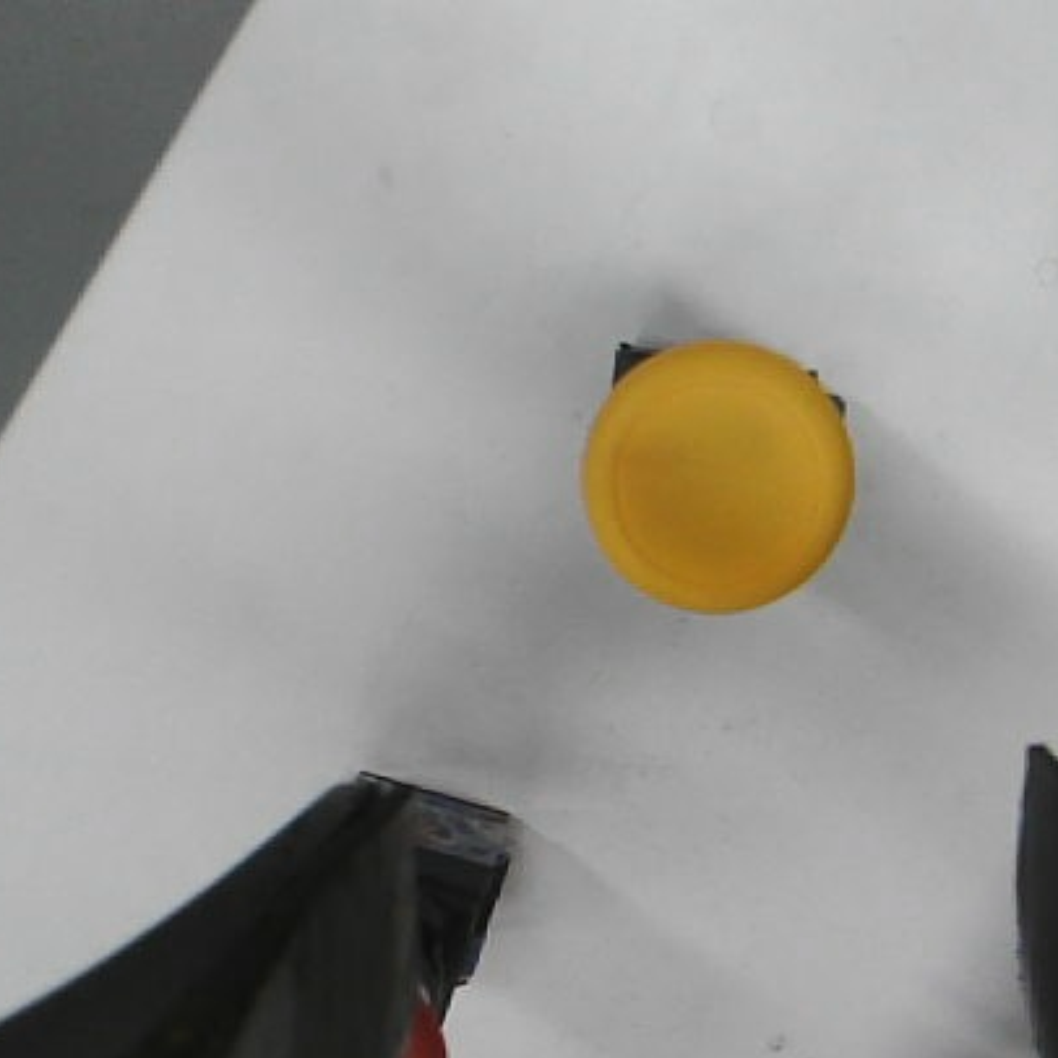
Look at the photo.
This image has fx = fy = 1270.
Q: How far into the scene is the yellow button at [717, 480], counting from the camera? Use inches.
A: The camera is 6.9 inches from the yellow button at [717, 480].
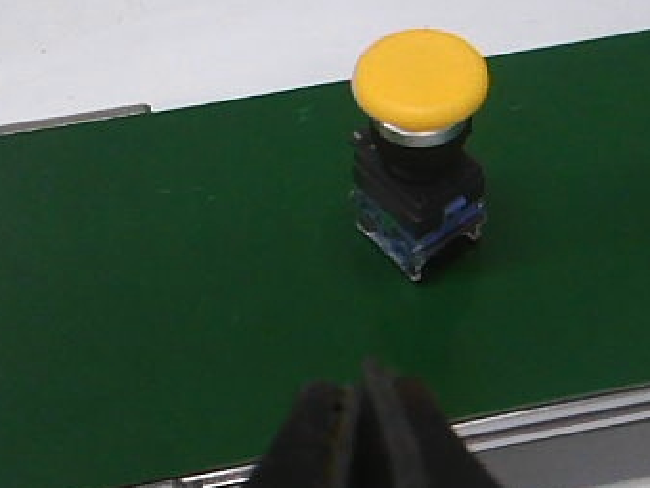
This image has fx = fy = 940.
Q: How far into the scene is the yellow button, counting from the camera? Use inches.
A: The camera is 9.8 inches from the yellow button.
